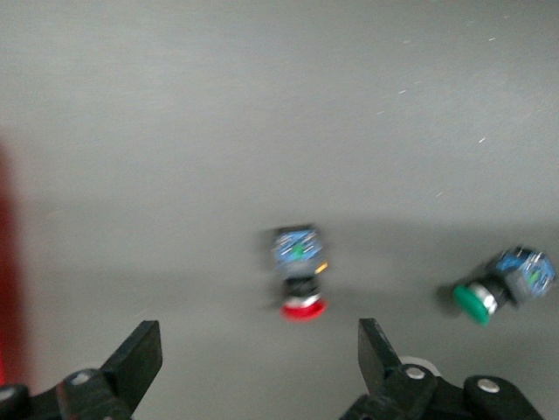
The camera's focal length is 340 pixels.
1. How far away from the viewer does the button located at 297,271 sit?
0.288 meters
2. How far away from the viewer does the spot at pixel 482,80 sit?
0.289 meters
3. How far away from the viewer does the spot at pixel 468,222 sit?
0.313 meters
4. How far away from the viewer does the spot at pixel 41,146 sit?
0.290 meters
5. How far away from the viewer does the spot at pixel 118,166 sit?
0.295 meters
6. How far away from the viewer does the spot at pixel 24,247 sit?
0.306 meters
